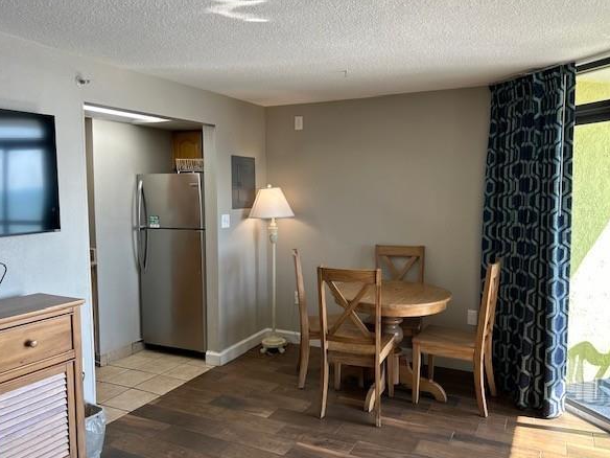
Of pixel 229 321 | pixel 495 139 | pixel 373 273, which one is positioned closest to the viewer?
pixel 373 273

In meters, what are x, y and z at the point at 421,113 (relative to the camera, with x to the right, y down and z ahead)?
(1.00, -0.99, 3.99)

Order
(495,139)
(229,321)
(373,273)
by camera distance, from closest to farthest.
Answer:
(373,273) < (495,139) < (229,321)

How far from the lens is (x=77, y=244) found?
9.36ft

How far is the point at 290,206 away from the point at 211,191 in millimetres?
898

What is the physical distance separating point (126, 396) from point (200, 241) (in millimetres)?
1386

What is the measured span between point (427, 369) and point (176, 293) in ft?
7.66

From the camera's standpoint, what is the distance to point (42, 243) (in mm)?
2646

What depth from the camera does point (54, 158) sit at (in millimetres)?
2589

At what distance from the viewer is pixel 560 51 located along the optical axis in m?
2.80

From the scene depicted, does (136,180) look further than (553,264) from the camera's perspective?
Yes

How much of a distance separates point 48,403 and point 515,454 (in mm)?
2541

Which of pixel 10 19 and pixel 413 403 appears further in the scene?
pixel 413 403

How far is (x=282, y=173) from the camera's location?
4.65 metres

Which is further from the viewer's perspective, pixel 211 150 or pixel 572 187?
pixel 211 150

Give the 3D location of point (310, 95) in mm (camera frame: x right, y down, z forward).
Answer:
(51, -1182, 4127)

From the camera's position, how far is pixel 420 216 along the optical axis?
404 centimetres

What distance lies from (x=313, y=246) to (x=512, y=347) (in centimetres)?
195

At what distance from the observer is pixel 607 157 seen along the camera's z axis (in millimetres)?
3013

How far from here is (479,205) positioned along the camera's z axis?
12.5ft

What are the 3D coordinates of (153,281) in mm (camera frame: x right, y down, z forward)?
(-1449, 502, 4479)

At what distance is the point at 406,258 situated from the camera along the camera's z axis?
4085mm

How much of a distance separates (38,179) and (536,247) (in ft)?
10.3
